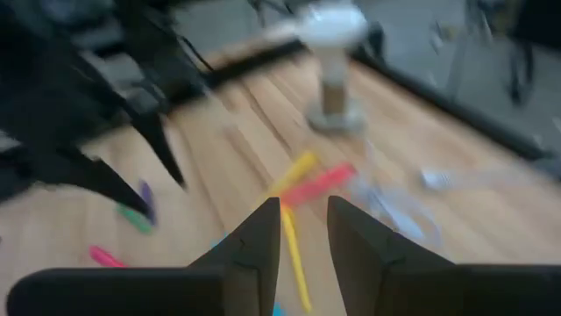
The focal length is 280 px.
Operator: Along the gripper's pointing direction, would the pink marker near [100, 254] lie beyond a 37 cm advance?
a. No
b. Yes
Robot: a
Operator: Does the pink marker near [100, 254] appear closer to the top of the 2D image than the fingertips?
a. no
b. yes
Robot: a
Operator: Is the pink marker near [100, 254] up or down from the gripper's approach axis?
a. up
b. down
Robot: b
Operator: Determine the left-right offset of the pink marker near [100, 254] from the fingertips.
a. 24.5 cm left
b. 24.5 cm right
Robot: a
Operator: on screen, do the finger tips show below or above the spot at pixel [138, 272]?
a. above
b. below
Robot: a
